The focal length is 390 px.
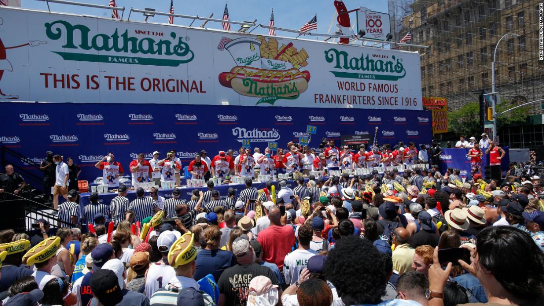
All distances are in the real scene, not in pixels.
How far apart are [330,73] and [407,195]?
47.7ft

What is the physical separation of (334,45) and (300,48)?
7.87 feet

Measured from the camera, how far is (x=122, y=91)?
55.2 ft

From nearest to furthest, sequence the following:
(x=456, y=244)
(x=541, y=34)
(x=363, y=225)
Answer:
(x=456, y=244), (x=363, y=225), (x=541, y=34)

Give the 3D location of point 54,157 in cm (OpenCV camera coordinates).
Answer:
(-704, 14, 1254)

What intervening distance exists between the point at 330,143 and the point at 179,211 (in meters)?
12.2

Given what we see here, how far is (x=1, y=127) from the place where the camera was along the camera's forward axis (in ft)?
44.6

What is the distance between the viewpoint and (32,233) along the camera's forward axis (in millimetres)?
9367

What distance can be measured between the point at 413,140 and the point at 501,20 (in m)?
30.6

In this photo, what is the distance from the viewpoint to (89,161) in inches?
592

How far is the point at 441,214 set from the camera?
20.9 feet

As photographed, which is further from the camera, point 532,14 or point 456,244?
point 532,14

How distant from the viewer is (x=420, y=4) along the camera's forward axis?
175 ft

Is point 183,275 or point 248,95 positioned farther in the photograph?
point 248,95

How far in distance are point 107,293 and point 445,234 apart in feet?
10.9

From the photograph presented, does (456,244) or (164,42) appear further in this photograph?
(164,42)

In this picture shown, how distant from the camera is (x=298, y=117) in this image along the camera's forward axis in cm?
2006

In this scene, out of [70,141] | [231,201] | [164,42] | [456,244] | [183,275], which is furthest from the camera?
[164,42]

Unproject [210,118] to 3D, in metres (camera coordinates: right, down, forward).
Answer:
(-2.80, -1.58, 17.62)

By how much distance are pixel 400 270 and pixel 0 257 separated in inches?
160

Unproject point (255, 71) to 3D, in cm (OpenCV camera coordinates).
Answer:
(-84, -428, 2033)

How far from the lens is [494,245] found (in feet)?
7.16

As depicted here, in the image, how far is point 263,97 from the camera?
20.7 metres
